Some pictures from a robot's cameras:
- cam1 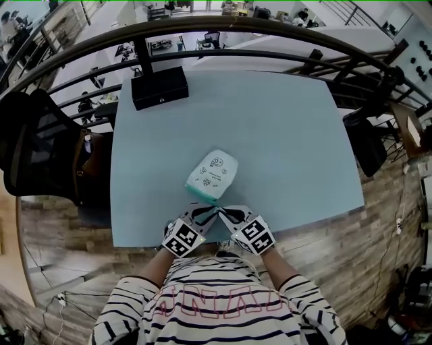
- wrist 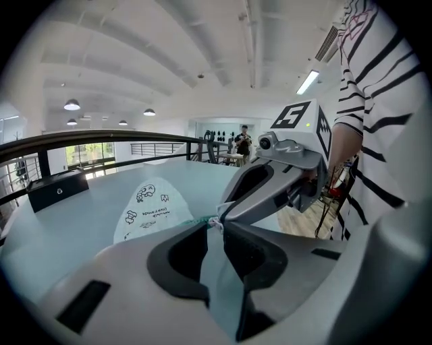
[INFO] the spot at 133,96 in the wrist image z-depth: 3.3 meters
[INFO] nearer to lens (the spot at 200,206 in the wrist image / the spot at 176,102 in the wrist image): the spot at 200,206 in the wrist image
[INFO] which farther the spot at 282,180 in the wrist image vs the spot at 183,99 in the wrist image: the spot at 183,99 in the wrist image
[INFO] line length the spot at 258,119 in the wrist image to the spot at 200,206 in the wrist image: 4.6 meters
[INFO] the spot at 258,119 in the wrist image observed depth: 3.8 meters
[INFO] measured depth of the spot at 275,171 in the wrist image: 0.1 meters
